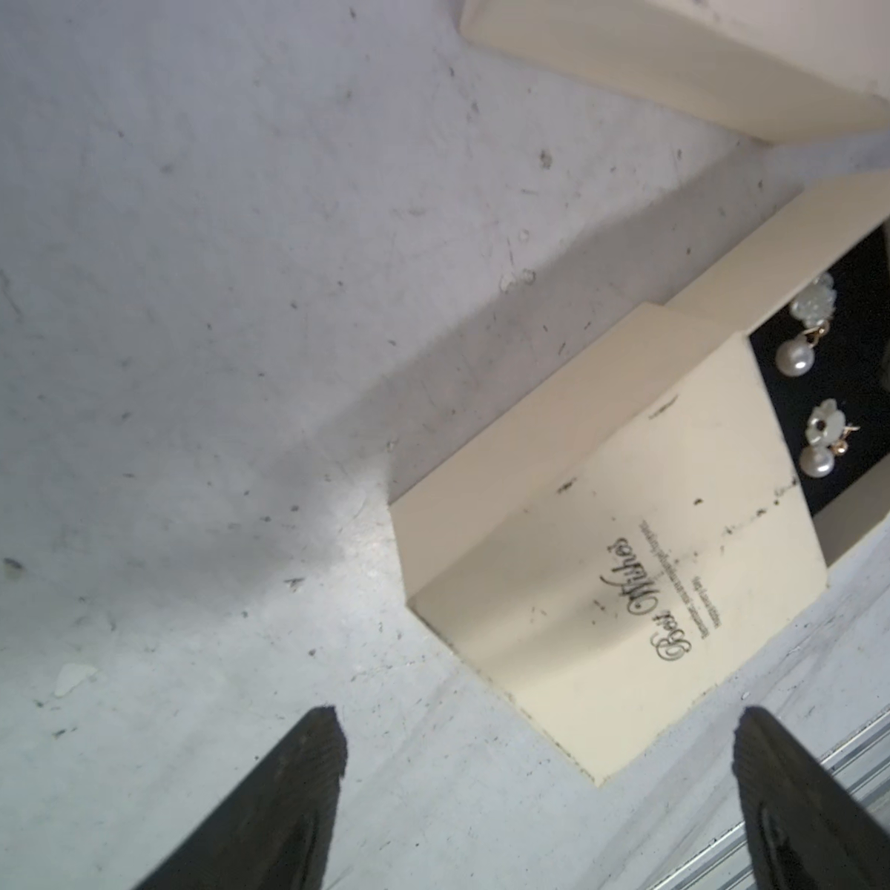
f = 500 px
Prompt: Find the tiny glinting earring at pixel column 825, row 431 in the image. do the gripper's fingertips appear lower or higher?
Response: lower

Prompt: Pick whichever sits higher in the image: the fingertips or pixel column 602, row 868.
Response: the fingertips

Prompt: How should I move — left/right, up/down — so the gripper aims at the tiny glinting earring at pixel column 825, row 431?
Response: right: 7.8 cm, up: 3.4 cm

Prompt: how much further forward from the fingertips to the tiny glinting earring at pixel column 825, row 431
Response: about 5.2 cm

